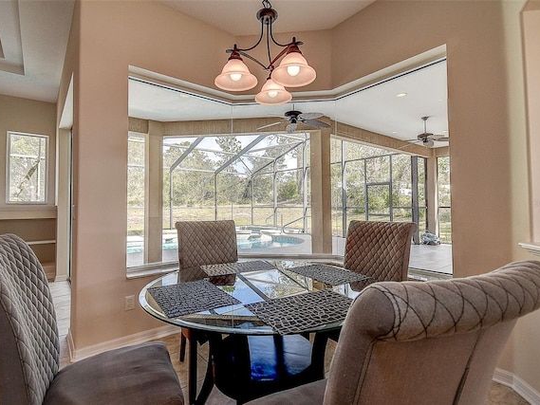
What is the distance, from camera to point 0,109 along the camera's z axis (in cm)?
448

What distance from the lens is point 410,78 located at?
9.93ft

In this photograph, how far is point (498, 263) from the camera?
204 centimetres

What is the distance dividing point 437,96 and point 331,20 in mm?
1644

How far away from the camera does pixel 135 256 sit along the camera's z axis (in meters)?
2.87

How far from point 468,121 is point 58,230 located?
5.25 metres

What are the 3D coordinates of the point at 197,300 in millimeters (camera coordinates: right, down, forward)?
(-365, 493, 1492)

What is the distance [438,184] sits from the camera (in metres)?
4.27

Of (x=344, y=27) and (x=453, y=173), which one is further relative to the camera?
(x=344, y=27)

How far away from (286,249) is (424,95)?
2.67 metres

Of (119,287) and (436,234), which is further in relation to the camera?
(436,234)

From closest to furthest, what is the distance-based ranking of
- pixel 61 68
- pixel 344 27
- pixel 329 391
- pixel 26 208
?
pixel 329 391 → pixel 344 27 → pixel 61 68 → pixel 26 208

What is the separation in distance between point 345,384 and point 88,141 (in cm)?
250

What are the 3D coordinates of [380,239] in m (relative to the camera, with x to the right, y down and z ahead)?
(0.83, 0.28, 2.27)

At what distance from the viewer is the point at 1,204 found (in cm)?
451

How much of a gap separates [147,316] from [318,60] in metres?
3.16

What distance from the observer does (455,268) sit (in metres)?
2.27

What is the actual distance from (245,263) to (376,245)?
1033 millimetres

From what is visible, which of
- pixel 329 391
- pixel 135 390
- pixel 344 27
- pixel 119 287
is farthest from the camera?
pixel 344 27

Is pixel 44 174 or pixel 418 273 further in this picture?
pixel 44 174

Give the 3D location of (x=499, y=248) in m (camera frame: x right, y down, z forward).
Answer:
(1.55, 0.31, 2.04)

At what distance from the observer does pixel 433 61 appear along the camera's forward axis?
2.54 metres

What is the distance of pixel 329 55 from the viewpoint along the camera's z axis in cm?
332
